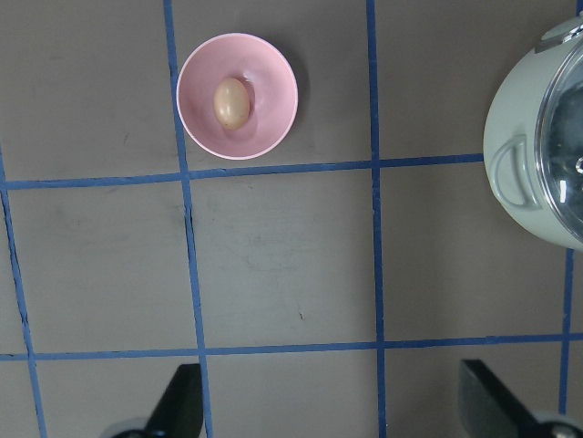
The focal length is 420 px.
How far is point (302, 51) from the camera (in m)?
0.504
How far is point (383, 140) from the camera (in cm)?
51.5
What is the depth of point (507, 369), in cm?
55.4
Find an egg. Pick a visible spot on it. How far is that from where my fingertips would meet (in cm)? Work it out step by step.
Where the fingertips would meet: pixel (326, 372), depth ≈ 16.0 cm
Egg: pixel (231, 101), depth ≈ 49.3 cm
Forward = object depth − fingertip depth = 49.3 − 16.0 = 33.3 cm
Right of the fingertips ≈ -8.6 cm
Down from the fingertips ≈ -19.5 cm
Distance = √(forward² + right² + down²) = √(33.3² + (-8.6)² + (-19.5)²) = 39.5 cm
